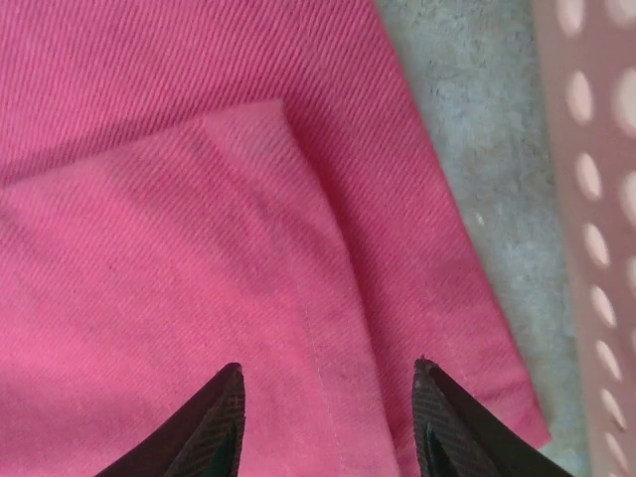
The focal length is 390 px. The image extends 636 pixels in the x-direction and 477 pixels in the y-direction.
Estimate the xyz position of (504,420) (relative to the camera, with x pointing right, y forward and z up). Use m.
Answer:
(0.059, 0.126, -0.059)

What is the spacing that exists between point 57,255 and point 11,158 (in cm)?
3.0

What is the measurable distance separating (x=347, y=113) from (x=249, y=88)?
0.079 feet

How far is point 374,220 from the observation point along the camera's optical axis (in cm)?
10.4

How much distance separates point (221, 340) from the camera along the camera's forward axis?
12.3cm

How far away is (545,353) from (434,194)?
0.061 m

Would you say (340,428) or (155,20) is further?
(340,428)

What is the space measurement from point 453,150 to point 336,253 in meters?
0.040

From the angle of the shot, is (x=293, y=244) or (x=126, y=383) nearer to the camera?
(x=293, y=244)

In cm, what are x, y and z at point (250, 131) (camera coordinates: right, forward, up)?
(-1.7, 9.4, 2.6)

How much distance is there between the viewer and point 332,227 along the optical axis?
103 mm

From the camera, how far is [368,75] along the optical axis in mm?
90

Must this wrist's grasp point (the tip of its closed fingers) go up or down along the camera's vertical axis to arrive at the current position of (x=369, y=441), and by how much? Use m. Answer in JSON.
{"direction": "down", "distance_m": 0.035}

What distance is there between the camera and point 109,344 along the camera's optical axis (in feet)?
0.419

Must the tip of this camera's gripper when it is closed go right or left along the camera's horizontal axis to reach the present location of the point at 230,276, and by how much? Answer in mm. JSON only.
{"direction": "left", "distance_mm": 29}

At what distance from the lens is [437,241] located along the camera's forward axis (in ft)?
0.342

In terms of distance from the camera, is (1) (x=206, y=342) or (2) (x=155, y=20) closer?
(2) (x=155, y=20)

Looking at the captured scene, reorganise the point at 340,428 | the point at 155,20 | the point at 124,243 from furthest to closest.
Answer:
the point at 340,428 → the point at 124,243 → the point at 155,20

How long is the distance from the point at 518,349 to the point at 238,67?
109 mm

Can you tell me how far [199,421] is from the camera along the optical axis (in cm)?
6.4

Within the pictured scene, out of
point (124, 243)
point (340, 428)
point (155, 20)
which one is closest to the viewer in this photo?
point (155, 20)

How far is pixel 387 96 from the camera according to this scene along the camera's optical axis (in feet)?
0.300

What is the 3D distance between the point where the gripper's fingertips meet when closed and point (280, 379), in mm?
37

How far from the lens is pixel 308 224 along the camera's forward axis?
105 mm

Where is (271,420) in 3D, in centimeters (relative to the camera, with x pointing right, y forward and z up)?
(-1.8, 13.5, -6.3)

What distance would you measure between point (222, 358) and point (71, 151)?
0.245 feet

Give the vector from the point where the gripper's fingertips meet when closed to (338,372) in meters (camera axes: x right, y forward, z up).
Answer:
(0.003, 0.029, -0.007)
